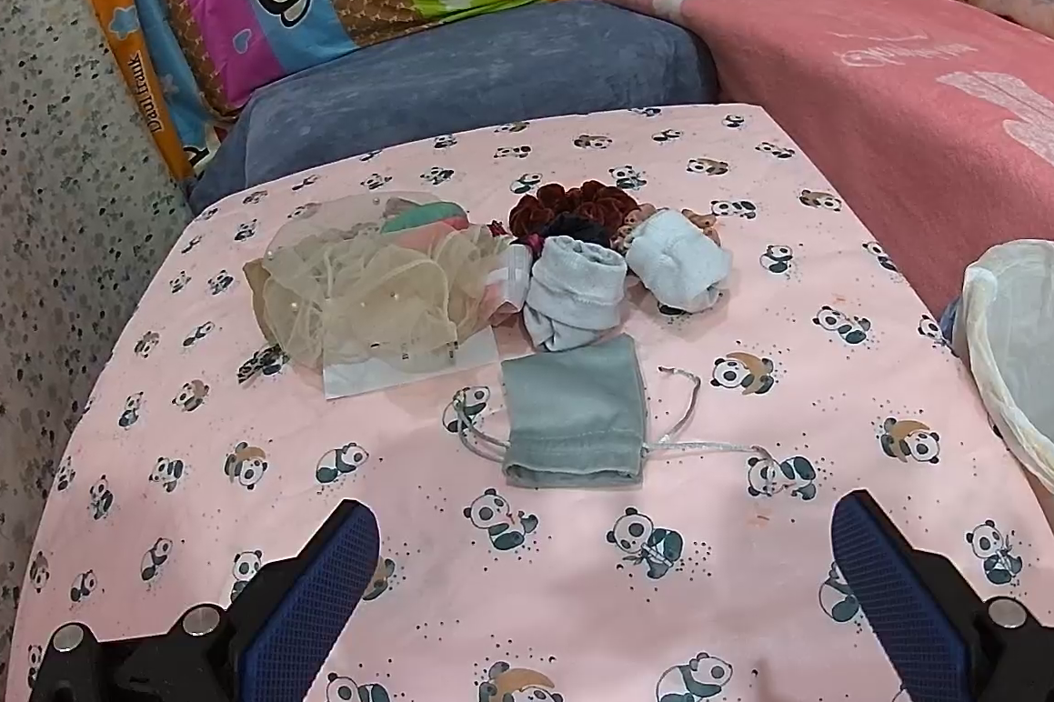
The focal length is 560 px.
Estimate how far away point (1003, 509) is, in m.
0.227
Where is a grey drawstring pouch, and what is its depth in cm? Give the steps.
Pixel: (574, 413)
Opposite edges: (508, 413), (647, 409)
Span in the image = √((647 - 508)² + (413 - 409)²) = 139 px
Real span ≈ 7.3 cm
Depth = focal length × real span / span in the image = 560 × 7.3 / 139 = 29.4 cm
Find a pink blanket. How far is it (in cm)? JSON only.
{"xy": [1008, 107], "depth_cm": 46.6}
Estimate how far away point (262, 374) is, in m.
0.342
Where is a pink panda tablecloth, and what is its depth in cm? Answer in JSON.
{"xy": [562, 654], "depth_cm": 21.1}
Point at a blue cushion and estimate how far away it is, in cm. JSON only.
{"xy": [464, 80], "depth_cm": 71.4}
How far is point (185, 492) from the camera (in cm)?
27.6
